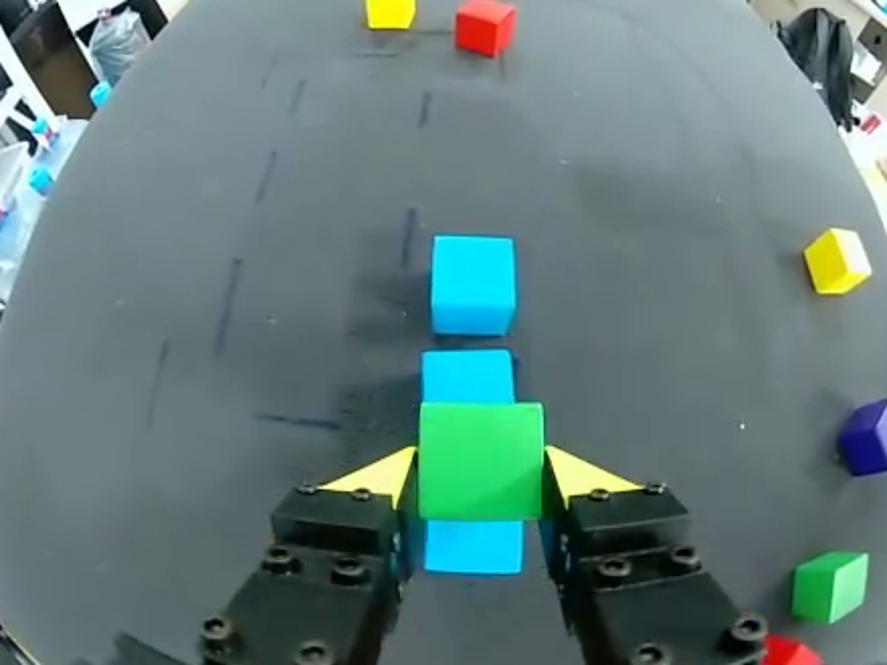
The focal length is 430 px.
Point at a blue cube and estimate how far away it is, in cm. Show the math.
Location: (471, 288)
Endpoints: (473, 237), (473, 334)
Size in pixels = 334 - 237 = 97 px
Real size ≈ 3.8 cm
Distance = focal length · real size / size in pixels = 430 · 3.8 / 97 = 16.8 cm
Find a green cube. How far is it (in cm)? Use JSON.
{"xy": [481, 449], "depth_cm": 9.5}
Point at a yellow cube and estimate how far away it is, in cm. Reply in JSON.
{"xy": [835, 257], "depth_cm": 18.4}
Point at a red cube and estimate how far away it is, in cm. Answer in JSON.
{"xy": [485, 21], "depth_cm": 23.5}
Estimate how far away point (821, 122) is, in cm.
28.6
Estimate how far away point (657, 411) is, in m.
0.168
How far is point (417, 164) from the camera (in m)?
0.215
